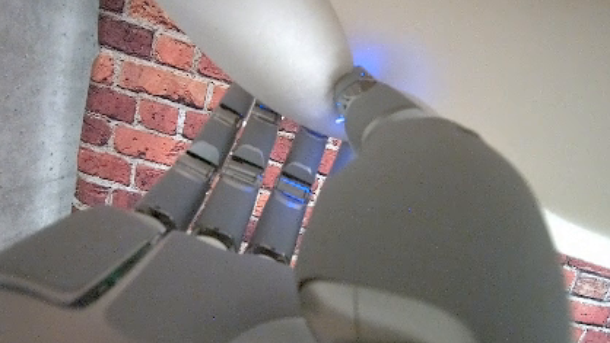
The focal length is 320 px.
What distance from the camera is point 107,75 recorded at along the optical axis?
701 mm

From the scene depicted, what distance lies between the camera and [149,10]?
2.252 feet

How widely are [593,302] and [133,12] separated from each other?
52.29 inches

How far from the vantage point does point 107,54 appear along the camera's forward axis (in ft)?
2.273

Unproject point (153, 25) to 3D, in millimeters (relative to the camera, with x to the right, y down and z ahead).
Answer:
(-326, -290, 692)

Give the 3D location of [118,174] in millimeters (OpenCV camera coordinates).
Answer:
(-440, 7, 748)

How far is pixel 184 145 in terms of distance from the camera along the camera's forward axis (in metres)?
0.746

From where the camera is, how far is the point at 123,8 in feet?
2.232

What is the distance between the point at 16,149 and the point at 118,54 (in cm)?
27.2

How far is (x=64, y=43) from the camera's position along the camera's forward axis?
71.7 centimetres

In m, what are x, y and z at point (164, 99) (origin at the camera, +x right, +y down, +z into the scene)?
(-0.319, -0.149, 0.723)

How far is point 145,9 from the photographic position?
0.685 meters

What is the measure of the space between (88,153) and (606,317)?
140.0 cm

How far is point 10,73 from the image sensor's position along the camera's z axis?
1.943 feet

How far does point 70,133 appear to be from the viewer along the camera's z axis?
800 mm

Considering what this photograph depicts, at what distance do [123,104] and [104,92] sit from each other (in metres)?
0.045
